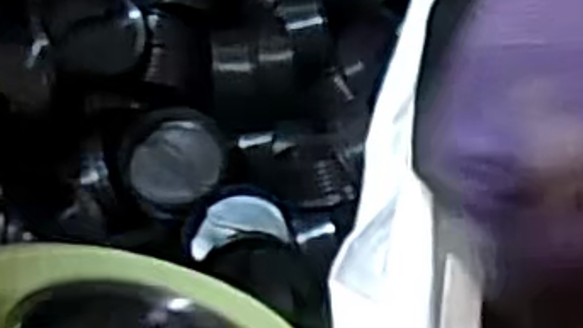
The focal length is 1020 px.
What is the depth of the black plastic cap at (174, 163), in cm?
65.9
